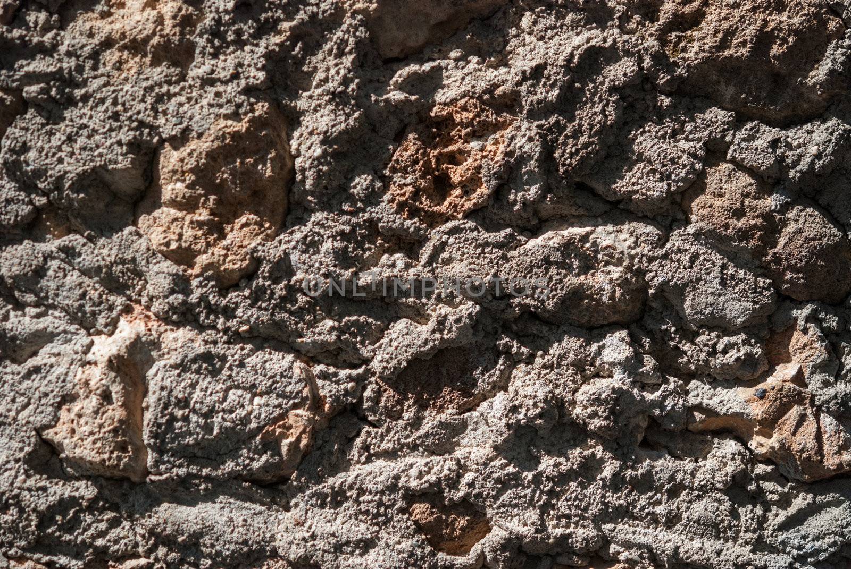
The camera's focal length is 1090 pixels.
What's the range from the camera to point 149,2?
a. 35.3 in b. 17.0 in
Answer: a
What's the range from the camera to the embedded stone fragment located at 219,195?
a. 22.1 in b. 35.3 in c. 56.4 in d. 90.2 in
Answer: b
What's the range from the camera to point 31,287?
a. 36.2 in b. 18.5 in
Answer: a
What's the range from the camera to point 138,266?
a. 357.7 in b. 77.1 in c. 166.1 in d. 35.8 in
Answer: d
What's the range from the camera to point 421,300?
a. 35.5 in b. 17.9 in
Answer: a
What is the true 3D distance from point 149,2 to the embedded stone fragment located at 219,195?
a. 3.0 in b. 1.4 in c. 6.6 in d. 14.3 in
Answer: c
